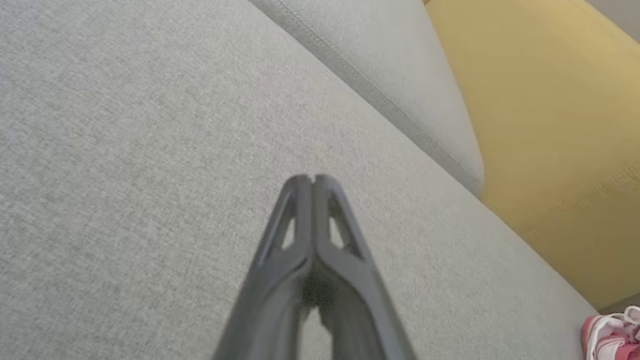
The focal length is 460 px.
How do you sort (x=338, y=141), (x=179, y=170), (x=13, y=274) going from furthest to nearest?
(x=338, y=141) → (x=179, y=170) → (x=13, y=274)

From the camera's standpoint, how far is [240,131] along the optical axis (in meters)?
0.274

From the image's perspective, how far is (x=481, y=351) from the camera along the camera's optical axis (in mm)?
329

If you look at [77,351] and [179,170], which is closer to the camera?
[77,351]

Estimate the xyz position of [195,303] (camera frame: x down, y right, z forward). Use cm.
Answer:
(5.2, -5.2, 19.5)

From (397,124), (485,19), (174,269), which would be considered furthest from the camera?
(485,19)

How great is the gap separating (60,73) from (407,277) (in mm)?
238

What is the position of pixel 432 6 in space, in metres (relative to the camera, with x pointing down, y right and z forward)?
(-0.605, 0.391, 1.563)

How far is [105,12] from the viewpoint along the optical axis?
0.832 ft

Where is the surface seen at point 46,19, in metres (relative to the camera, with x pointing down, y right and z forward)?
(-0.080, -0.137, 0.218)

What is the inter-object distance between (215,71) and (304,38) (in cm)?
34.9

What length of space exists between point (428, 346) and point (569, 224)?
576mm

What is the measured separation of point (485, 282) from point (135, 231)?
307mm

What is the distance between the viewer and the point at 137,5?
278 millimetres

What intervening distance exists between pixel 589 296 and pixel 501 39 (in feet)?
2.031

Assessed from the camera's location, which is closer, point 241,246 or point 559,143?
point 241,246

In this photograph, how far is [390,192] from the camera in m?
0.368

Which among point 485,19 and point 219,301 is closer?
point 219,301

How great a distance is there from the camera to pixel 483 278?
0.397 m

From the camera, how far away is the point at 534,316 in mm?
432

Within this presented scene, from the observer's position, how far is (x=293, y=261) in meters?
0.078

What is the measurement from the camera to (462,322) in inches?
13.06

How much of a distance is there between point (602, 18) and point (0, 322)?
1.200m
